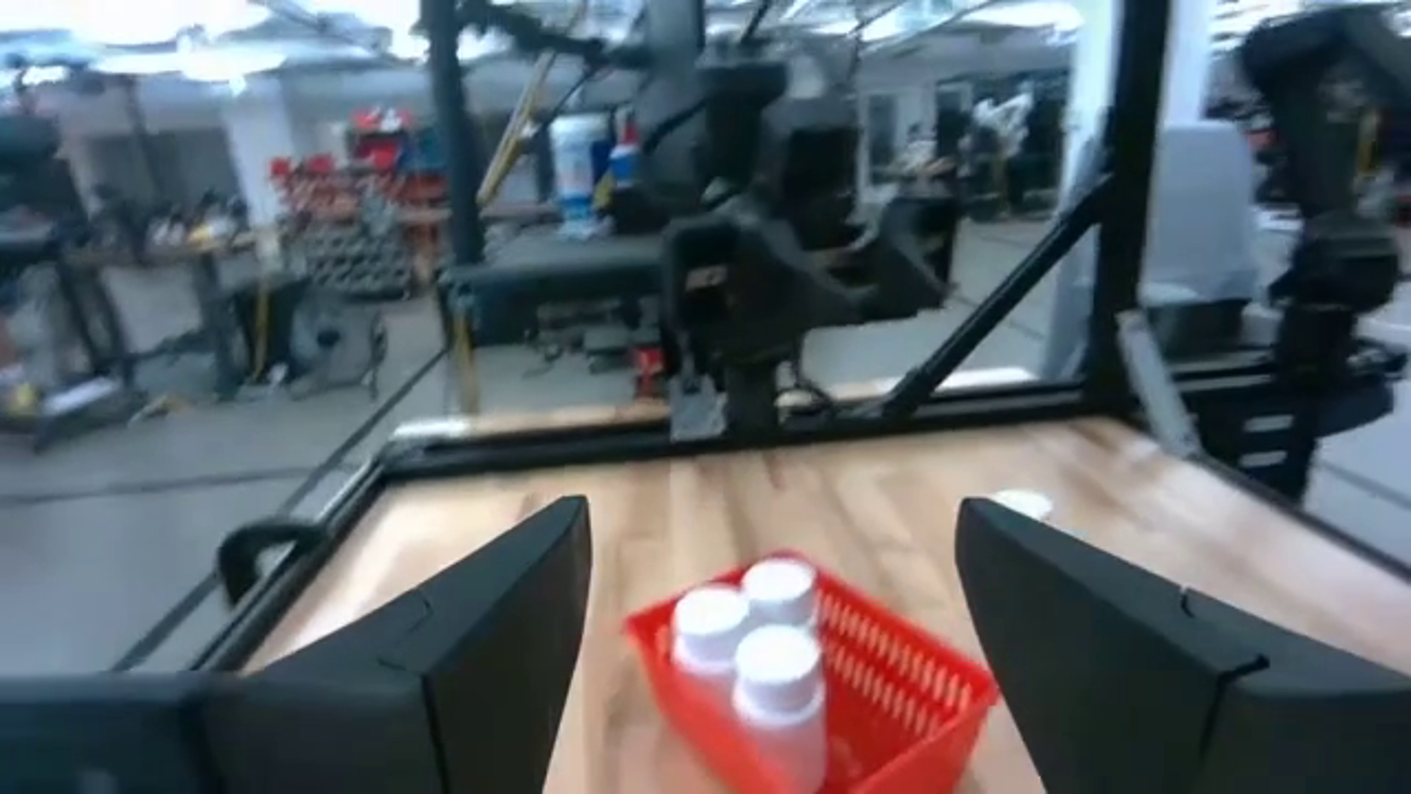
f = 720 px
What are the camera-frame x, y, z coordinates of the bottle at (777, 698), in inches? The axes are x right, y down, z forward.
1.1, 4.8, 11.6
